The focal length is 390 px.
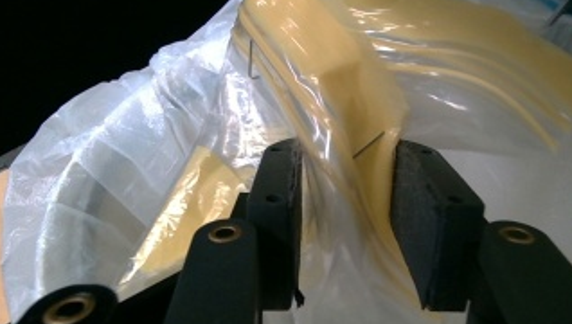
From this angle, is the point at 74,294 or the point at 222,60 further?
the point at 222,60

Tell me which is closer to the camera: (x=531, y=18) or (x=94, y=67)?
(x=531, y=18)

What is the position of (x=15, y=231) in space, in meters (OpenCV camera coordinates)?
(-0.091, 0.023, 0.139)

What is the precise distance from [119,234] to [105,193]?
17mm

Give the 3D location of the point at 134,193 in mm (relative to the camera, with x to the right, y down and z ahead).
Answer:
(-58, 12, 156)

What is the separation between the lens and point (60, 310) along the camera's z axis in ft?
0.192

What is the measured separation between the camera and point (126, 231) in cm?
14.9

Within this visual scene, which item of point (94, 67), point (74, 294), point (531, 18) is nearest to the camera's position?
point (74, 294)

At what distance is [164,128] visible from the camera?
15.9cm

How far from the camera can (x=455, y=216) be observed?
70mm

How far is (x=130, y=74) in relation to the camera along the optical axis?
17.5 cm

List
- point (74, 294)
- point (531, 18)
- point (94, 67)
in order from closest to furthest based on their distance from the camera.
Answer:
point (74, 294), point (531, 18), point (94, 67)

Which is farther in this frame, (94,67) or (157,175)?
(94,67)

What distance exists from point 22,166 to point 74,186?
3.0cm

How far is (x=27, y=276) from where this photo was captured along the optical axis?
0.392 ft

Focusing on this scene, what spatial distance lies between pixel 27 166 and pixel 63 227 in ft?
0.130

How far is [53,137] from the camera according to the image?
0.157 metres

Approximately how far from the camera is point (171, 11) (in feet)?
2.275

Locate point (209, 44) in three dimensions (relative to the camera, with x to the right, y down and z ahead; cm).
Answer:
(-3.3, -5.1, 17.1)

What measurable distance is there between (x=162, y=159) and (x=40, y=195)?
0.139 feet

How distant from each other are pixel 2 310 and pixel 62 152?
0.333m

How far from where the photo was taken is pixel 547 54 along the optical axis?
125 mm

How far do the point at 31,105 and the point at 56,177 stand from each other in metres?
0.688
